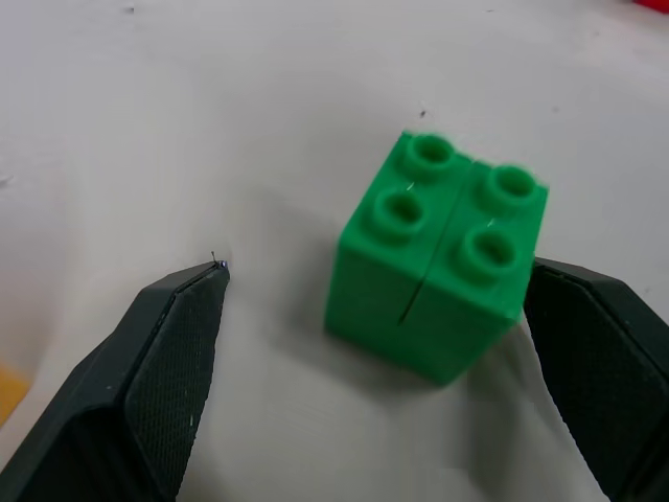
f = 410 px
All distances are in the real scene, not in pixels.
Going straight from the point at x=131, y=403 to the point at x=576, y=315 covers eight centimetres.
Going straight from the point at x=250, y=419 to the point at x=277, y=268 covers four centimetres.
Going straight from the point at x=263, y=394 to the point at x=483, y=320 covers five centimetres.
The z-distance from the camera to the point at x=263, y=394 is nine centimetres.
